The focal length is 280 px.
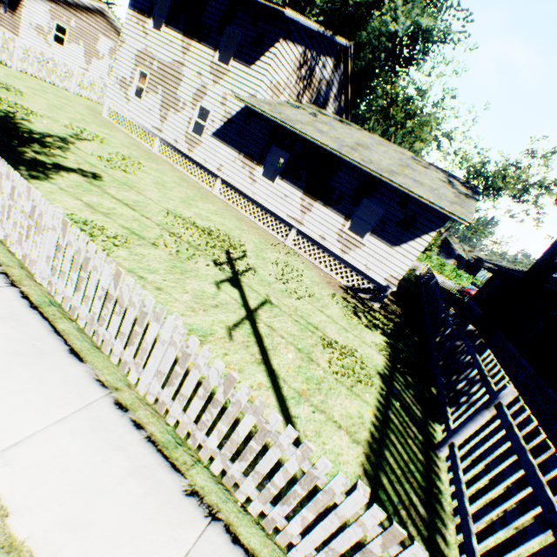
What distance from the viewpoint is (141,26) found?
50.4 feet

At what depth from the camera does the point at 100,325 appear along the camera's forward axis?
147 inches

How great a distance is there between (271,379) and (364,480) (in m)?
2.07

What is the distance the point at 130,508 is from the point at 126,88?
68.1 ft

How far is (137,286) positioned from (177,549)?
2571mm

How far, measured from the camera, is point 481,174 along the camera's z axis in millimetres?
44938

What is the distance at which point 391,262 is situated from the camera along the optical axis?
11.6 m

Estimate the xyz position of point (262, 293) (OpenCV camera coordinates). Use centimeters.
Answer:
(-45, 43, 781)

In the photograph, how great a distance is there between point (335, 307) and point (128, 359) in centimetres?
729

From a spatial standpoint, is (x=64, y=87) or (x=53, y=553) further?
(x=64, y=87)

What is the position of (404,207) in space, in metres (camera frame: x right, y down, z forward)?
(5.00, -2.82, 11.06)

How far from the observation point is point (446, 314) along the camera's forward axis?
36.9 feet

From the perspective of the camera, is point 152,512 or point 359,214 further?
point 359,214

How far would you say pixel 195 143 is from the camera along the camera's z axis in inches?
587

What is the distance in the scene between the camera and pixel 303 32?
1299 centimetres

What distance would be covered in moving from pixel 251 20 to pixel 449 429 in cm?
1709

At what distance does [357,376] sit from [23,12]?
3441 centimetres

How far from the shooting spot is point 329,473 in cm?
402

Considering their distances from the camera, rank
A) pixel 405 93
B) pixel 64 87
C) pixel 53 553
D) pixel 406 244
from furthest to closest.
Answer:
pixel 405 93 → pixel 64 87 → pixel 406 244 → pixel 53 553

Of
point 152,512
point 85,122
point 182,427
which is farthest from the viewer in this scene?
point 85,122

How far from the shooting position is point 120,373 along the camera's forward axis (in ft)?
12.0

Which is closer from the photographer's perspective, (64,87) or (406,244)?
(406,244)

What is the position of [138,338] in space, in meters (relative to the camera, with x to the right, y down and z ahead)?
(-1.72, 0.73, 3.43)
